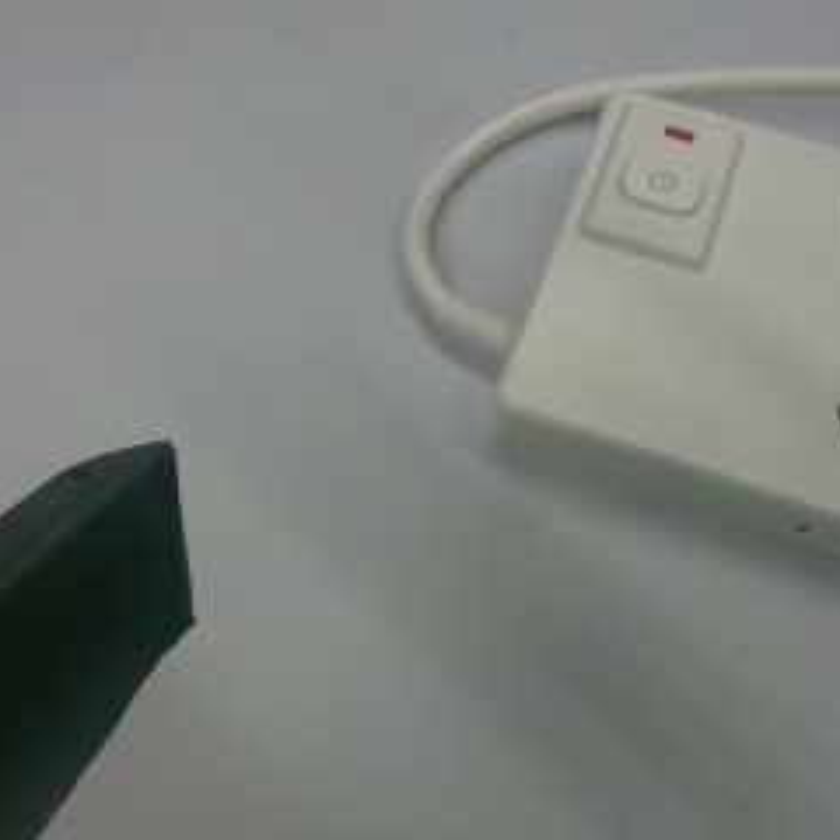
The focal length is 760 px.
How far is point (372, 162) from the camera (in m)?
0.21
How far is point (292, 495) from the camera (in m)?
0.18
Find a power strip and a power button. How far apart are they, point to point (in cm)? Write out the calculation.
Power strip: pixel (813, 309), depth ≈ 16.2 cm
Power button: pixel (666, 173), depth ≈ 17.0 cm
Difference in the image plane ≈ 4.3 cm
Depth difference = 17.0 - 16.2 = 0.8 cm
Distance = sqrt(difference in the image plane^2 + depth difference^2) = sqrt(4.3^2 + 0.8^2) = 4.4 cm
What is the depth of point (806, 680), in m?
0.16
